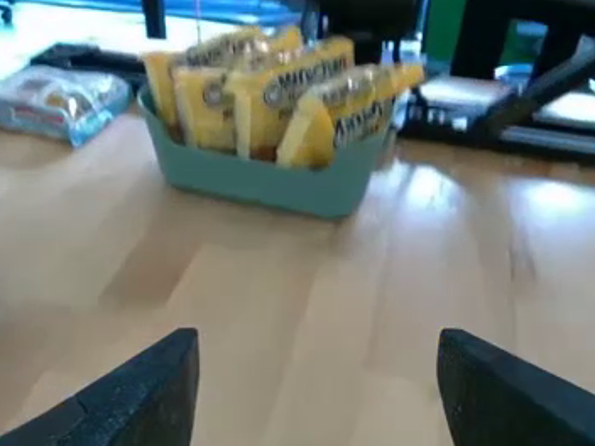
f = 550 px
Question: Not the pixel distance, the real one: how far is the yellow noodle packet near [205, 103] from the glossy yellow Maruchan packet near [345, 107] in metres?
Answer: 0.109

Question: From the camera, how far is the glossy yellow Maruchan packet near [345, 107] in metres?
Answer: 0.409

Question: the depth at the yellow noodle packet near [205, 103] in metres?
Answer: 0.429

